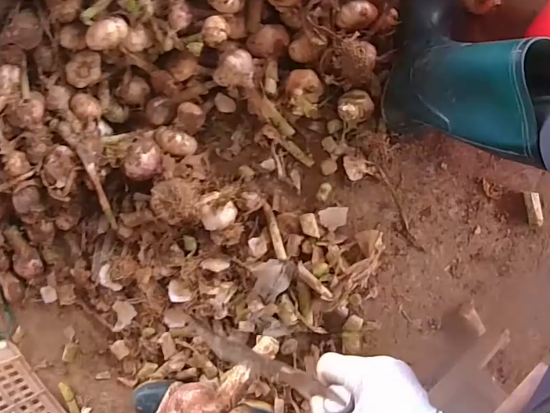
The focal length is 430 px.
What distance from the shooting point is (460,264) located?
1.819 ft

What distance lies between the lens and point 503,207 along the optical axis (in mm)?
548

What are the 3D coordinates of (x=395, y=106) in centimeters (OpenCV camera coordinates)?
(15.1, -12.9, 51.8)

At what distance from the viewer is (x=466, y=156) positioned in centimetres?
55.5

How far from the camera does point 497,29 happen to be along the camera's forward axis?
0.568 meters

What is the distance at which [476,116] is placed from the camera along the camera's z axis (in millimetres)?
397

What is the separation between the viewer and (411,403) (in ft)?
0.963

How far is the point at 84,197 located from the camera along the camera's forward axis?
627 mm

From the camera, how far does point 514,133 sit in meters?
0.353

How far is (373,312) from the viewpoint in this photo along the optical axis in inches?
22.48
